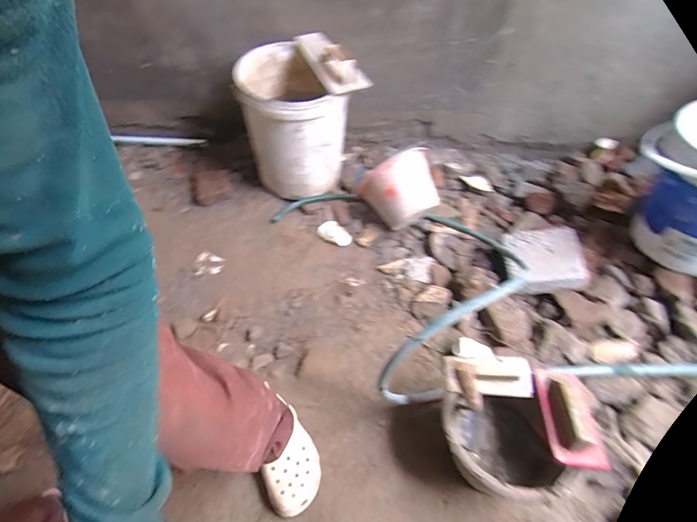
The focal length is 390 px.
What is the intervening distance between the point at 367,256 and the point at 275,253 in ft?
0.895

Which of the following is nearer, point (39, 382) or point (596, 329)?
point (39, 382)

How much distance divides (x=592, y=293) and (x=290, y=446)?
2.680ft

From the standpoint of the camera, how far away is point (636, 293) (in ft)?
3.260

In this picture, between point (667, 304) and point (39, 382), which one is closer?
point (39, 382)

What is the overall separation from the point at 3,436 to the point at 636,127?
177.4cm

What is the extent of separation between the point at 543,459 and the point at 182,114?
148.2 cm

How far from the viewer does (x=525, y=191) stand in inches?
51.14

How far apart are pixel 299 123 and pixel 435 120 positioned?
0.520 m

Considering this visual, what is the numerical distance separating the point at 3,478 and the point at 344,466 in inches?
28.07

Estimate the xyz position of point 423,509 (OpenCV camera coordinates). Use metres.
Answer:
(0.142, 0.471, 0.737)

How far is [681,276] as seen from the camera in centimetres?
95.1

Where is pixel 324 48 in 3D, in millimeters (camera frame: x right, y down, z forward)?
(-66, -579, 1061)

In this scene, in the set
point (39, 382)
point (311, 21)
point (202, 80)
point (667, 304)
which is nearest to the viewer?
point (39, 382)

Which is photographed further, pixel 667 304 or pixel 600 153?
pixel 600 153

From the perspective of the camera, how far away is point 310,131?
1032 millimetres

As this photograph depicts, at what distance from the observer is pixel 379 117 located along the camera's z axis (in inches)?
53.04

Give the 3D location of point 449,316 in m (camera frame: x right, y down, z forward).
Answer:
(0.176, 0.096, 0.676)

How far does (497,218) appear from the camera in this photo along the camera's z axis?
120.0cm

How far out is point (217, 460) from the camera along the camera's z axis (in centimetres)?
42.6

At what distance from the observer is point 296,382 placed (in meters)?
0.913

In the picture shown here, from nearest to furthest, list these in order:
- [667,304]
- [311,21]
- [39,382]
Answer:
1. [39,382]
2. [667,304]
3. [311,21]

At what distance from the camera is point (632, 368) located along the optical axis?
0.875 meters
